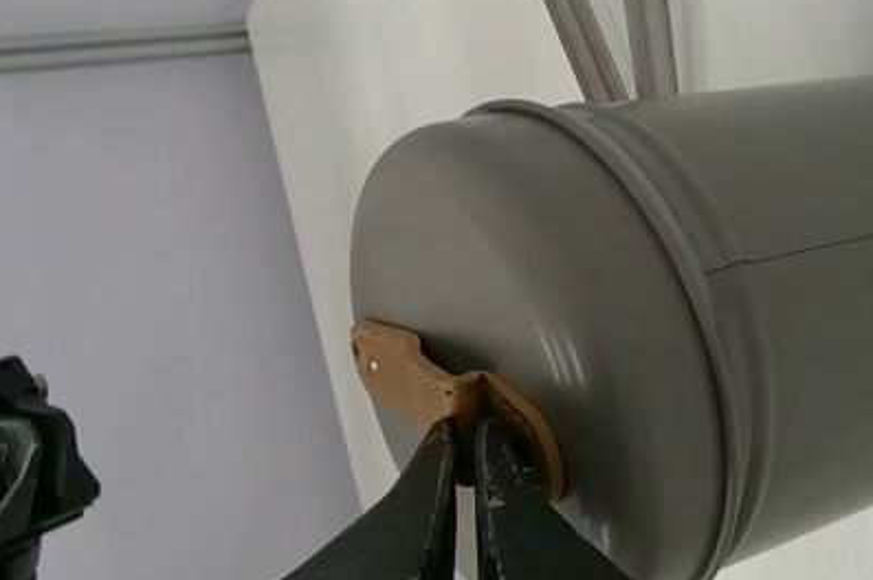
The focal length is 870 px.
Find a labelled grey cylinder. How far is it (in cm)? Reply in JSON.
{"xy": [775, 304], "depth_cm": 13.9}
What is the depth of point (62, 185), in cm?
94.4
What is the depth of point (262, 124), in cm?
104.3
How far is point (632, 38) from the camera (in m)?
0.364
